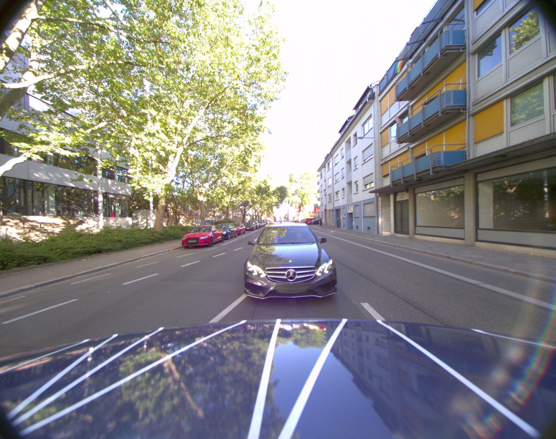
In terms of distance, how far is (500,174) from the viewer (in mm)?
7816

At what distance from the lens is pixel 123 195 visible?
87.6 ft

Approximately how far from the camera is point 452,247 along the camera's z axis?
386 inches

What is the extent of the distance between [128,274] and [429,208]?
54.1 ft

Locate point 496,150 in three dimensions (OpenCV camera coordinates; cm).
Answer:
(882, -288, 792)

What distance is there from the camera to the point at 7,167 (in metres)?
6.69

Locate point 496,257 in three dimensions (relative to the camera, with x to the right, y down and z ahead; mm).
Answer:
(8264, 1359, 7413)

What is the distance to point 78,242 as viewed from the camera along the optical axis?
9.39m

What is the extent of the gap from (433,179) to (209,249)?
537 inches

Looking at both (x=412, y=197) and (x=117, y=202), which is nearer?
(x=412, y=197)

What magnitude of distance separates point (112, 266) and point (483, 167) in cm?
1568

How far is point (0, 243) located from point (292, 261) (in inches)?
438

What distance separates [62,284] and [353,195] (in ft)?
78.4

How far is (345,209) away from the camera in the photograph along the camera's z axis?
89.8 ft

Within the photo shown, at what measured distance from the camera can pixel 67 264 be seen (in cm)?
782

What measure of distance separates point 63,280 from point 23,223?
9.81 metres

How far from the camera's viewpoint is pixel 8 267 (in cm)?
633

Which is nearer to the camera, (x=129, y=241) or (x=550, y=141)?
(x=550, y=141)

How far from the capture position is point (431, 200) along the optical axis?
12.7 m

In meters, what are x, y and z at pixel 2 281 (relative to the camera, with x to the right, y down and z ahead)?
(-8.38, 1.80, 5.92)

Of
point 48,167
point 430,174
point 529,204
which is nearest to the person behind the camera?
point 430,174

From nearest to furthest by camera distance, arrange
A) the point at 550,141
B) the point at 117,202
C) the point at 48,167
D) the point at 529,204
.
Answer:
the point at 550,141 < the point at 529,204 < the point at 48,167 < the point at 117,202

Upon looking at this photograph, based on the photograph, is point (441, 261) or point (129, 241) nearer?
point (441, 261)
